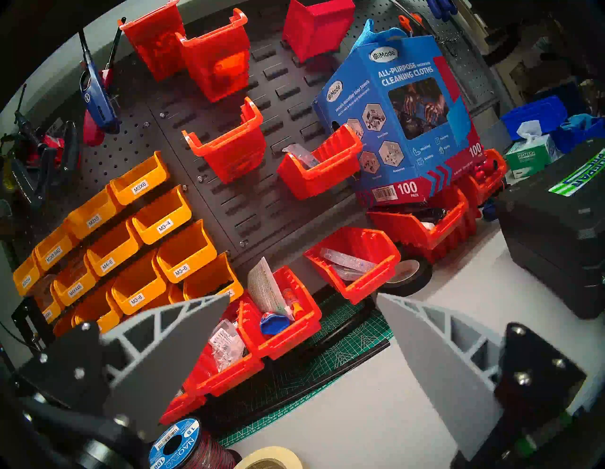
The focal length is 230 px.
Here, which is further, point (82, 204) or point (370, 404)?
point (82, 204)

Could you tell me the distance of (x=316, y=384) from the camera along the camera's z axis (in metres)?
0.33

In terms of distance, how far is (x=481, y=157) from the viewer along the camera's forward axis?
0.36 m

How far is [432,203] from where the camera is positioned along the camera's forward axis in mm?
392

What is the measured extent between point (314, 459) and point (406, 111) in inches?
18.06

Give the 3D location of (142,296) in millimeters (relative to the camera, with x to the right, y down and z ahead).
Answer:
(-263, 101, 350)

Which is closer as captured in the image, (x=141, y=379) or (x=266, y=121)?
(x=141, y=379)

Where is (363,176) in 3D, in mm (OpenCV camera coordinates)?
(115, -109, 421)

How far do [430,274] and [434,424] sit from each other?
283mm

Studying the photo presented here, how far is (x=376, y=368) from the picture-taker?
307 mm

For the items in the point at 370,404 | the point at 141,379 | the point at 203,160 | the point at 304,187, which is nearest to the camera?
the point at 141,379

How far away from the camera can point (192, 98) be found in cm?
42.0

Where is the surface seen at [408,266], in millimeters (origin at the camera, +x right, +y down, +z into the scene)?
(216, 64, 456)

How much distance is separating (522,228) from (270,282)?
13.79 inches

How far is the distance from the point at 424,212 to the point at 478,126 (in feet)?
1.63

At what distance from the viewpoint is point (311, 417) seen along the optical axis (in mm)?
286

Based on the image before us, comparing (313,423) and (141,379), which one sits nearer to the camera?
(141,379)

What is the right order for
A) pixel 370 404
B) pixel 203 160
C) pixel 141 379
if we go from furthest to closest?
pixel 203 160
pixel 370 404
pixel 141 379

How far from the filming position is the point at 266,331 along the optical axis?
32.0 centimetres

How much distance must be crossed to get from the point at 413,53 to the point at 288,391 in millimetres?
569

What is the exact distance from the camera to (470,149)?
34.8 cm

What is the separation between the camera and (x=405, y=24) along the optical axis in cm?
49.4

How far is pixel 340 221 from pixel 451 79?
1.086ft
